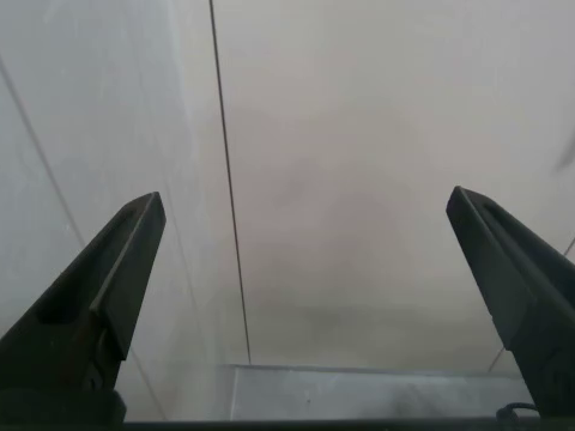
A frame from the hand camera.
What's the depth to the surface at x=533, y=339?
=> 8.2 centimeters.
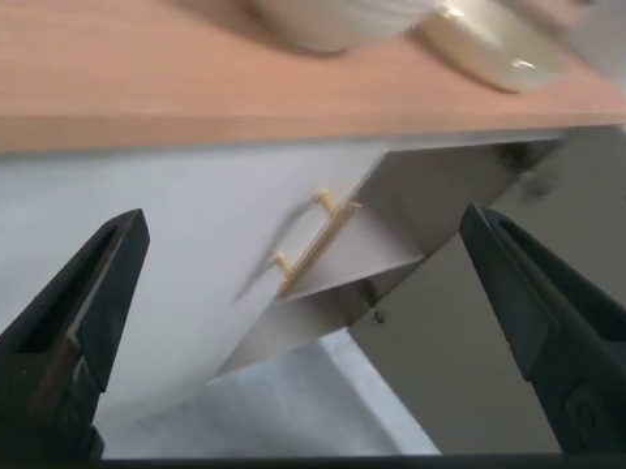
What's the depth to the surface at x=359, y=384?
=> 107.0 centimeters.
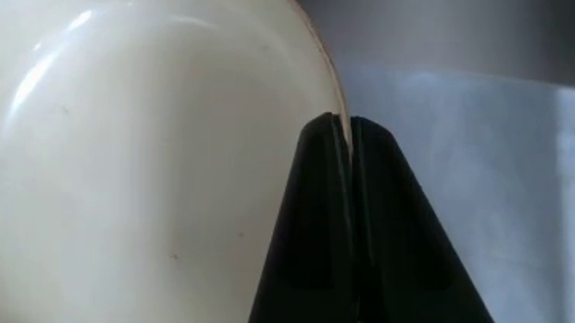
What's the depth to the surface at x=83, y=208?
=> 18.7 centimeters.
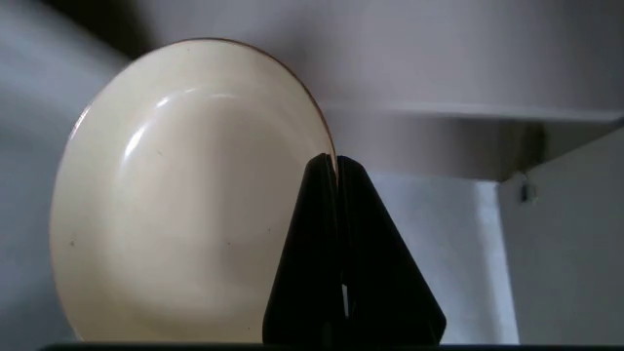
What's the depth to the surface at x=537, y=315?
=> 42.6 centimeters.
